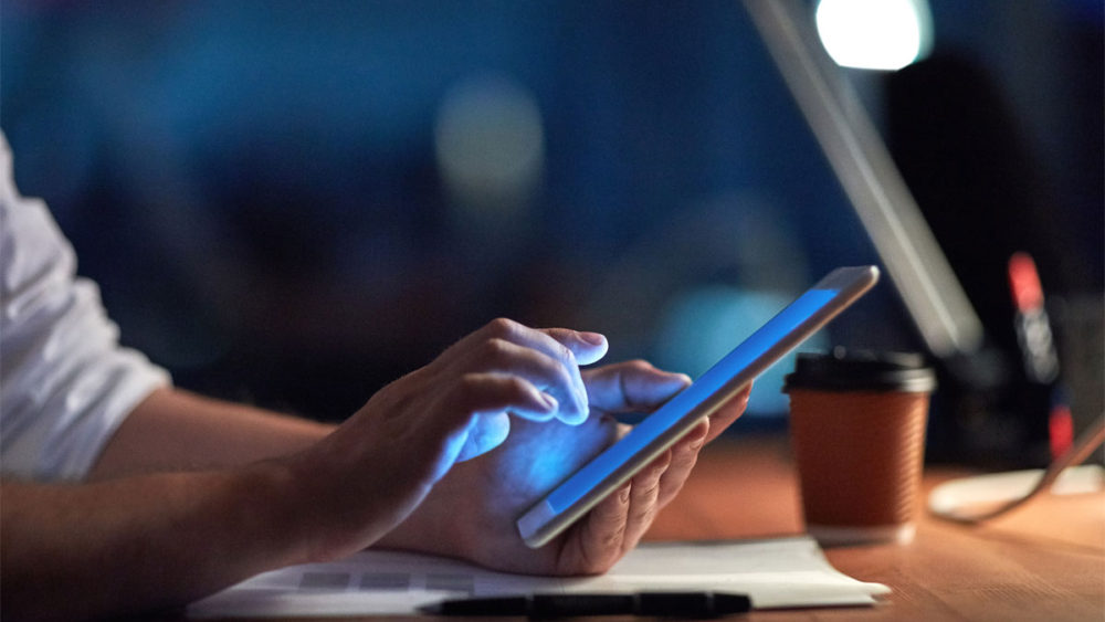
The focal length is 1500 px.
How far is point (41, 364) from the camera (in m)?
0.956
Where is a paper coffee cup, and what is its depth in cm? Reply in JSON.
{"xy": [859, 443], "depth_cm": 86.9}
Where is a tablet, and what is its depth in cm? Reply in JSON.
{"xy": [693, 406], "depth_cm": 67.3}
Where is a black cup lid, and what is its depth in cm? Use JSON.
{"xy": [861, 371], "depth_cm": 86.7}
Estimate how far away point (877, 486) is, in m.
0.870
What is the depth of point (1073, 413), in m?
1.148
